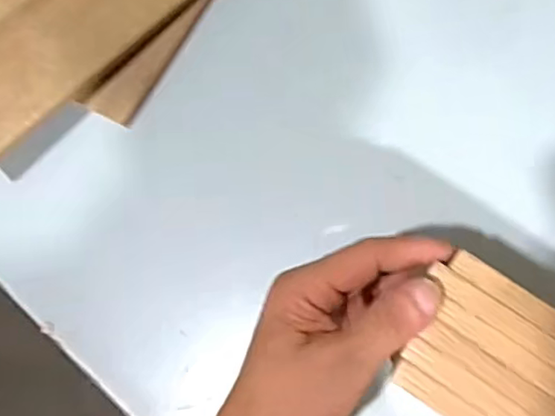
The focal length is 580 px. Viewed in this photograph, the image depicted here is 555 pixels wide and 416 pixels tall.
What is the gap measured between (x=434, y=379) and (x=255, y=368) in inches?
3.33

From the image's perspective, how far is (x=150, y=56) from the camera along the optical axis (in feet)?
1.58

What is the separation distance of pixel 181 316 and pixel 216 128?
147 millimetres

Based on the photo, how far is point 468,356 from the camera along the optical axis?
0.921 ft

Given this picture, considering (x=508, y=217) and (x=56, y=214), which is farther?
(x=56, y=214)

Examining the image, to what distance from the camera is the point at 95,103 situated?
1.588 ft

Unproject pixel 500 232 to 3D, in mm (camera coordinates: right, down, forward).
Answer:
(171, 20, 425)

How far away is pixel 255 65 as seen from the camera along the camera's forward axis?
1.573 feet

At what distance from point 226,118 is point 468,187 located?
0.20 metres

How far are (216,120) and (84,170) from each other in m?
0.10

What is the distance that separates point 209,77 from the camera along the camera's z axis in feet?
1.59

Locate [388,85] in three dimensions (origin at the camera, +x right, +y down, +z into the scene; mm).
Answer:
(92, -100, 460)

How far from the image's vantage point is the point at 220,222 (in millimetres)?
489

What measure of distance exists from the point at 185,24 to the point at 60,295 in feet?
0.73

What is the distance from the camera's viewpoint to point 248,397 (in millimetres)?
283

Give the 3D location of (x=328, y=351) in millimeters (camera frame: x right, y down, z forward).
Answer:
(25, 63, 268)

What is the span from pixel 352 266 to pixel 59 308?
0.27 m

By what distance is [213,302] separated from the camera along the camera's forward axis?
481 millimetres

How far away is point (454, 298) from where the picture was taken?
28.6cm

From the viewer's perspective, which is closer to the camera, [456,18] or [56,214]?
[456,18]
